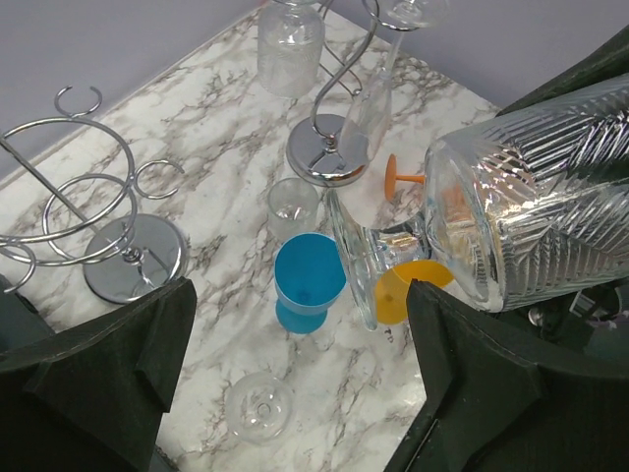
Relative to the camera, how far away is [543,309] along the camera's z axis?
1.928 ft

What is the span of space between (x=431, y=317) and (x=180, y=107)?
0.705 metres

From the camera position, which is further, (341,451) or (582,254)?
(341,451)

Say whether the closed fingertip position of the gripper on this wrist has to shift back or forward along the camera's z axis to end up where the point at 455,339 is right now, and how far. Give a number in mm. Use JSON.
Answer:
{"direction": "back", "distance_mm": 49}

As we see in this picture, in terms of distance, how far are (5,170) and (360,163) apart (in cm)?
57.7

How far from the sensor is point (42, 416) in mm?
67

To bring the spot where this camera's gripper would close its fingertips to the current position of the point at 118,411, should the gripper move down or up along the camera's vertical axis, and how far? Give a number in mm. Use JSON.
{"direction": "down", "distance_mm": 22}

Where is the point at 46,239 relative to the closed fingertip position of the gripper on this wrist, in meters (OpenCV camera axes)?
(-0.217, -0.020, 0.165)

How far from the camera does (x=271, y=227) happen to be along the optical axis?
57.0 centimetres

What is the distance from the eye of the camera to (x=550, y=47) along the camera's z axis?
670 mm

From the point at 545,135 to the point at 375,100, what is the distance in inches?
15.21

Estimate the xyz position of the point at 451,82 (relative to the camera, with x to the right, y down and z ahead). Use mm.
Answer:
(276, -327, 790)

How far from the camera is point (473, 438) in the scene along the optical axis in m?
0.089

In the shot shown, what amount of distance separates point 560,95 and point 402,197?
51.4cm

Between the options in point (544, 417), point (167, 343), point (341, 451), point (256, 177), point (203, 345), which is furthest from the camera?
point (256, 177)

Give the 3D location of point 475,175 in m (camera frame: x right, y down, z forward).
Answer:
(0.047, -0.019, 0.114)

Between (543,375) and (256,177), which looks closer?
(543,375)

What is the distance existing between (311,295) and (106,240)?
0.335 meters

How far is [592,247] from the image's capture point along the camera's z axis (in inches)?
4.49

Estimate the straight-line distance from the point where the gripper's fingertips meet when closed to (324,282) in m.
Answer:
0.279

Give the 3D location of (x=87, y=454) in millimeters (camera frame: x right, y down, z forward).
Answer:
(-49, 45, 81)

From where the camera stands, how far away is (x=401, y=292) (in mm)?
450

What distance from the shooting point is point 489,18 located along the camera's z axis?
0.698m

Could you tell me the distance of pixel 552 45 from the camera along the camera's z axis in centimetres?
66.6

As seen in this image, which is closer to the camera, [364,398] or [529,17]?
[364,398]

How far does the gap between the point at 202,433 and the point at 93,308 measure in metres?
0.233

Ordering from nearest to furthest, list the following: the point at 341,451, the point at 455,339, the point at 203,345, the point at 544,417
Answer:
the point at 544,417 → the point at 455,339 → the point at 341,451 → the point at 203,345
